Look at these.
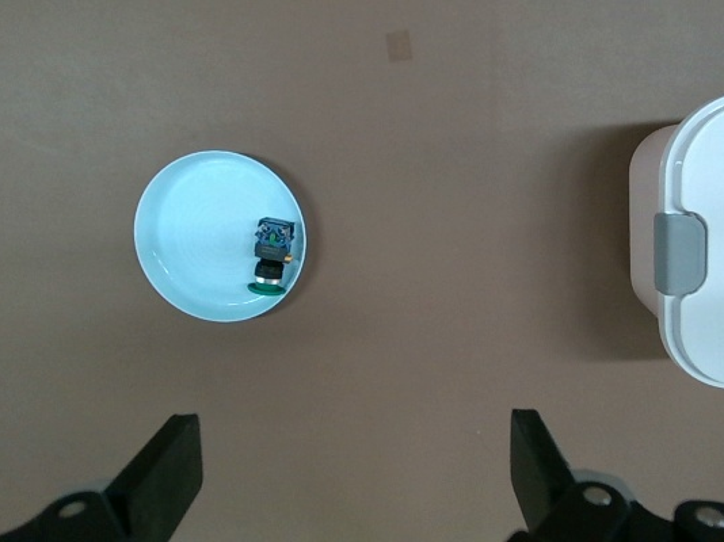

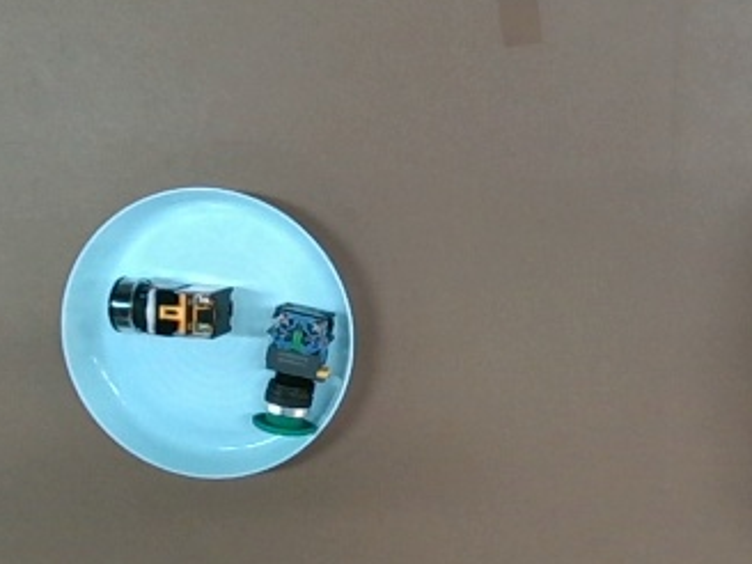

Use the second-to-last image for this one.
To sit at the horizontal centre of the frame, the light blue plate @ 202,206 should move right.
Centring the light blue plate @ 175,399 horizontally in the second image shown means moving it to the right.
